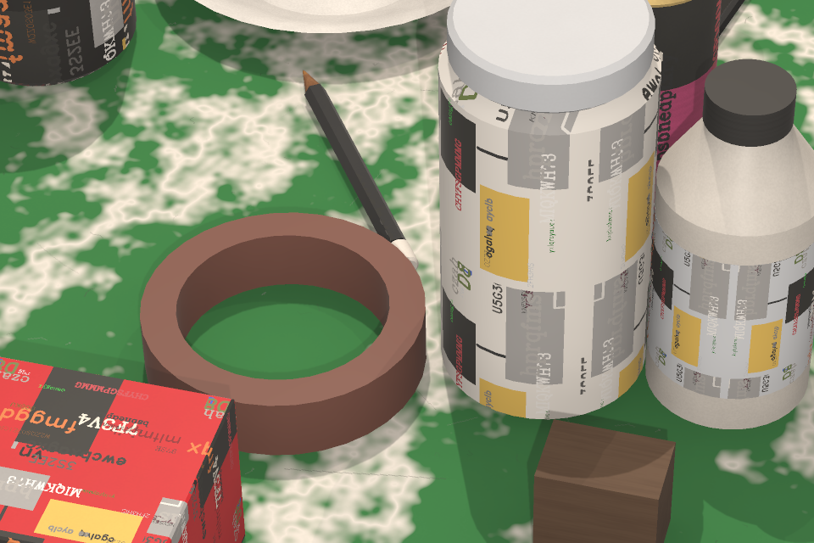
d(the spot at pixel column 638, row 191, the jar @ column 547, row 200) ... 0.03 m
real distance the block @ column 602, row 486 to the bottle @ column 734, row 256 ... 0.09 m
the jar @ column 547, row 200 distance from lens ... 0.91 m
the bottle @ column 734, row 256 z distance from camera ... 0.93 m
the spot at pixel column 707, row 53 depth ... 0.97 m
